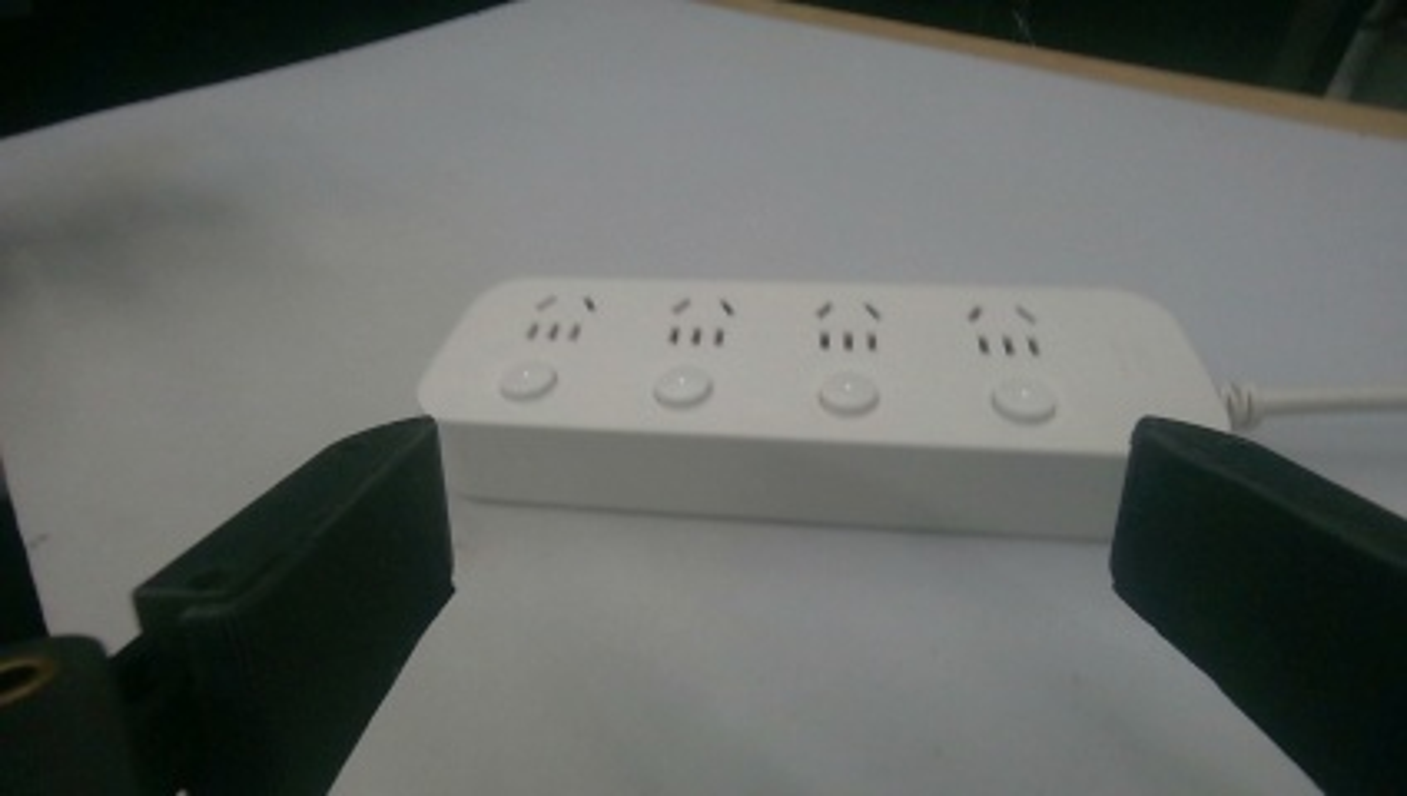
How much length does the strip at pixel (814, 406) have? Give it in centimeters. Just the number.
20.0
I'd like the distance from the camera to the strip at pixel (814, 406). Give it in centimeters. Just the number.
18.0
